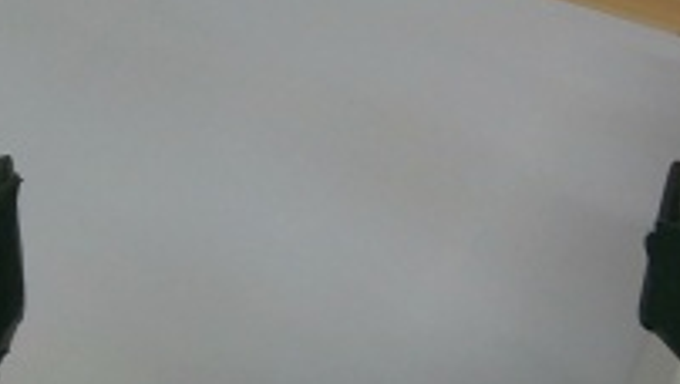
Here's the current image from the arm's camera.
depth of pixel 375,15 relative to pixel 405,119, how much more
5.0 centimetres.

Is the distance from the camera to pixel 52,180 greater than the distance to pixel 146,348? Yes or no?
Yes.

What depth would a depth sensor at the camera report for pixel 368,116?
31.5 centimetres.

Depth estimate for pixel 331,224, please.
27.6 centimetres.

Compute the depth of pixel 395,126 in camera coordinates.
31.1 centimetres.

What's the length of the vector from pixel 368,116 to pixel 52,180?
13.5 centimetres.

